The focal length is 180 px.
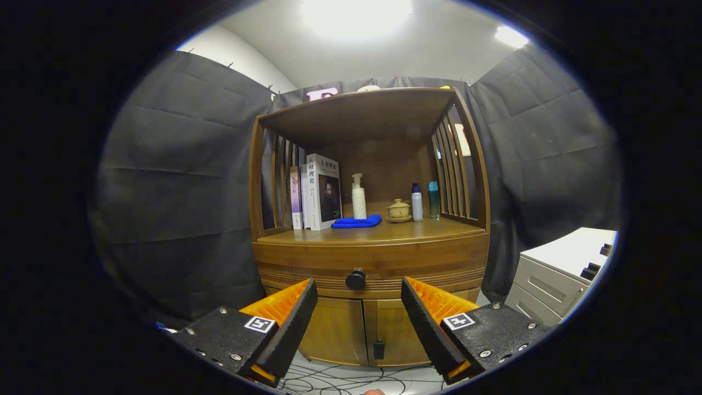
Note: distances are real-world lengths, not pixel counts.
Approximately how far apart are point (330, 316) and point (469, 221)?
1.399 feet

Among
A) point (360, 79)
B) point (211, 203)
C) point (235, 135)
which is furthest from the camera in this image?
point (360, 79)

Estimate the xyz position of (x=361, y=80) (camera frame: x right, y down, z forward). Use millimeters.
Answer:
(47, -1300, 1258)

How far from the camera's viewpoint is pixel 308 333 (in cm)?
35.9

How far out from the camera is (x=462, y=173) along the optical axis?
39.5 centimetres

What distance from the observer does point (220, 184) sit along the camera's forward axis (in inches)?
30.88

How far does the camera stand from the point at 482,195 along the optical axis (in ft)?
1.004

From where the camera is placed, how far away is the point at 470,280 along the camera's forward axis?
11.20 inches

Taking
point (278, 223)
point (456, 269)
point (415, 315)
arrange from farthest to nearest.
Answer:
point (278, 223), point (456, 269), point (415, 315)

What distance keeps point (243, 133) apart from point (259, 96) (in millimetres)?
526

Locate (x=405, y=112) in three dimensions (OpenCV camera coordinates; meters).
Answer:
(0.145, -0.308, 0.447)

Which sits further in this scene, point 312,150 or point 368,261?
point 312,150

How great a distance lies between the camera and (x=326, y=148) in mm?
732

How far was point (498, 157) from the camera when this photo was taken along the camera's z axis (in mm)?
955

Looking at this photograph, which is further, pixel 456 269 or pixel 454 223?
pixel 454 223

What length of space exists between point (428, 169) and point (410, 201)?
0.163 m

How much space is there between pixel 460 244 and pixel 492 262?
1136mm

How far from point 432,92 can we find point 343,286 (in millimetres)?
553

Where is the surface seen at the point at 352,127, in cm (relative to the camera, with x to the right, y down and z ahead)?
(-1.2, -29.6, 55.0)

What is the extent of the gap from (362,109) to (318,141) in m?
0.282

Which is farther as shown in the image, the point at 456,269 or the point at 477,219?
the point at 477,219

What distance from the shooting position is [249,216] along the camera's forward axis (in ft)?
3.022

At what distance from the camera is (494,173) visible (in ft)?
3.280
